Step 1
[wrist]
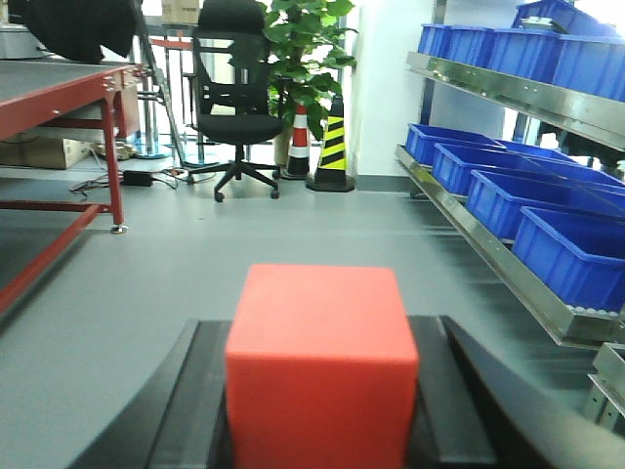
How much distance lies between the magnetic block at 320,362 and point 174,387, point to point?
0.03 metres.
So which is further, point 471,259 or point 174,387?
Point 471,259.
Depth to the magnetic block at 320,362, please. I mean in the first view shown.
0.08 metres.
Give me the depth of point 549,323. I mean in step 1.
1.34 metres.
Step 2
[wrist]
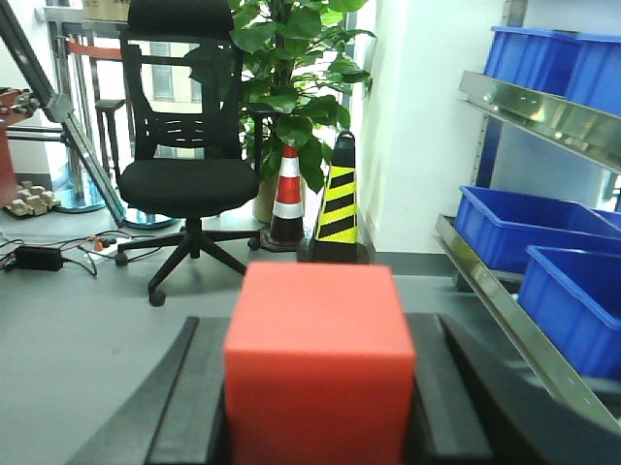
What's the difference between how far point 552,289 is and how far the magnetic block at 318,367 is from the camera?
1.11 metres.
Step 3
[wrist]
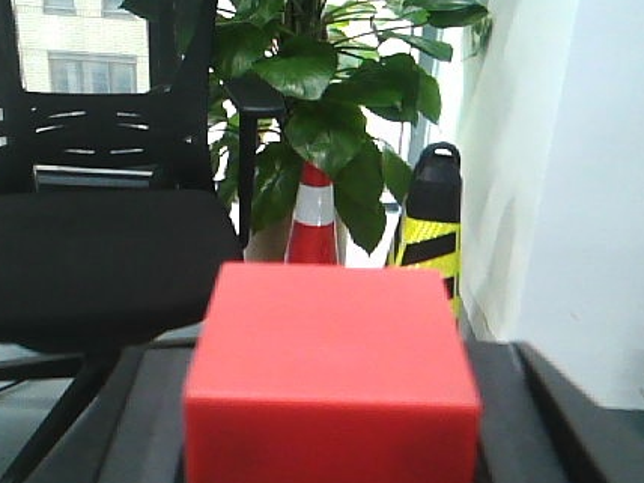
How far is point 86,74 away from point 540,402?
1.53 metres.
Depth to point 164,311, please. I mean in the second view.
1.78 metres.
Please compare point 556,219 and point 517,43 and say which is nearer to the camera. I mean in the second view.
Point 517,43.
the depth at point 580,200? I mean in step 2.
1.95 metres.
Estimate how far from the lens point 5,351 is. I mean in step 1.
1.61 metres.
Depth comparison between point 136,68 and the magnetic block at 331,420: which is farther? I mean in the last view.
Point 136,68.
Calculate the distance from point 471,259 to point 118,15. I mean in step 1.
2.15 metres.
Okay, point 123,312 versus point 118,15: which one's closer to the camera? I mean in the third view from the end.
Point 123,312.
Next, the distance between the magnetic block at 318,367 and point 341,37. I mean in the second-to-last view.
2.30 metres.
